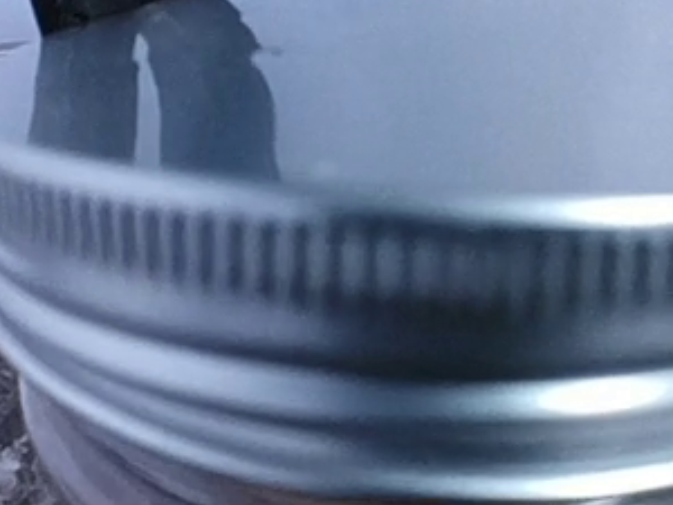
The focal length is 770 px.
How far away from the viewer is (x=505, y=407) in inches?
1.43

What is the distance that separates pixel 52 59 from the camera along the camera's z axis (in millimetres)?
63

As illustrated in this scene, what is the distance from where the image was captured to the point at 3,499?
157mm

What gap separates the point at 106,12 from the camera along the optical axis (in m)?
0.08

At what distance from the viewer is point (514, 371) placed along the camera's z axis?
3.5cm

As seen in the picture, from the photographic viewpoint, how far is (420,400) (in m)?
0.04

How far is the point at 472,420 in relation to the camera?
3.7 centimetres

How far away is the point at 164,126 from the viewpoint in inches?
1.76

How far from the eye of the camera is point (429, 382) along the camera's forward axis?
0.04 m
